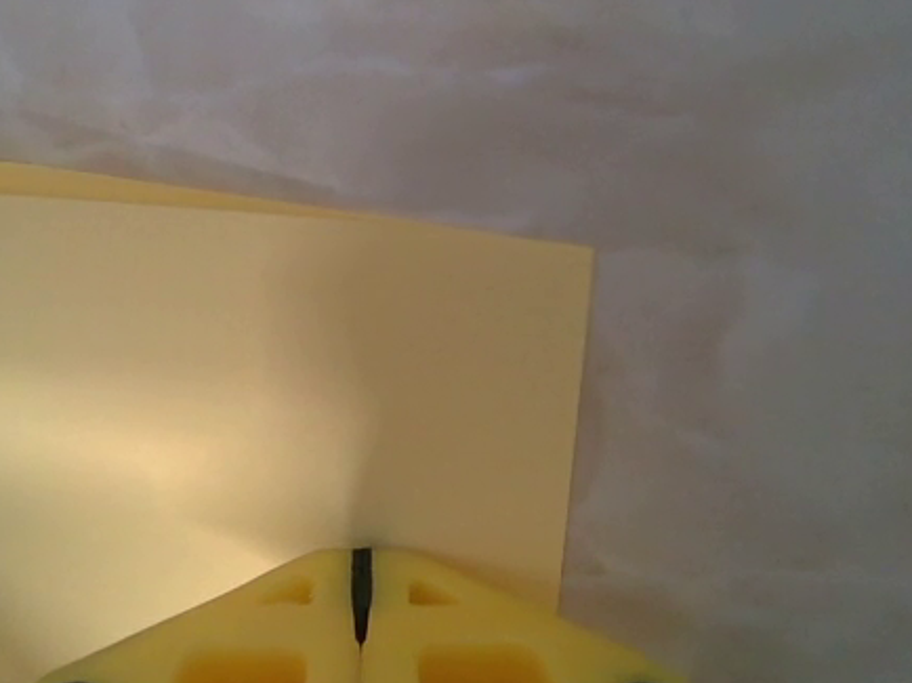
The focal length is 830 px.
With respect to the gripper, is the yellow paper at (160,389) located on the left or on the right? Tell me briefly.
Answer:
Left, as far as I can tell.
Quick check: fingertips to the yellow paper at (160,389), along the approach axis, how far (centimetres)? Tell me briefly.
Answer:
1.2 cm in the pointing direction.
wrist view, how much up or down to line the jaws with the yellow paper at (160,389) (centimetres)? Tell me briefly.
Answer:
2.0 cm up in the wrist view.
